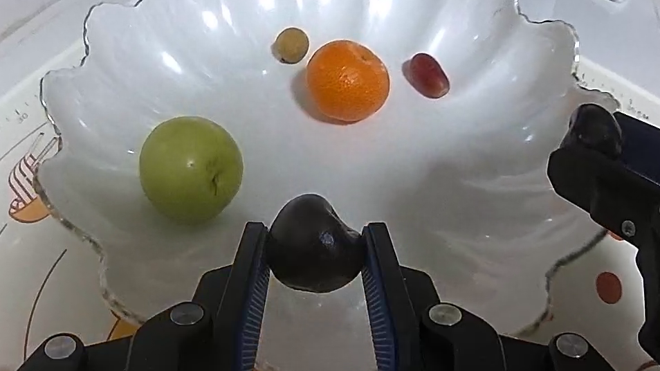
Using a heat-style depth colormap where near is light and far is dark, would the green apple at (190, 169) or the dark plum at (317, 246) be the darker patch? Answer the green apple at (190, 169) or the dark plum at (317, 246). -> the green apple
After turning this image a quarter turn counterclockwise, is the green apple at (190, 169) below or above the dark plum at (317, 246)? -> below
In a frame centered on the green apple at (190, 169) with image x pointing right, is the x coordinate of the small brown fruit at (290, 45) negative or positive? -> positive
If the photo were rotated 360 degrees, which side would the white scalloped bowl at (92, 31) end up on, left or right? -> left
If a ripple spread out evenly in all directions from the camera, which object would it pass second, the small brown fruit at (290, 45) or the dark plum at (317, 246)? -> the small brown fruit
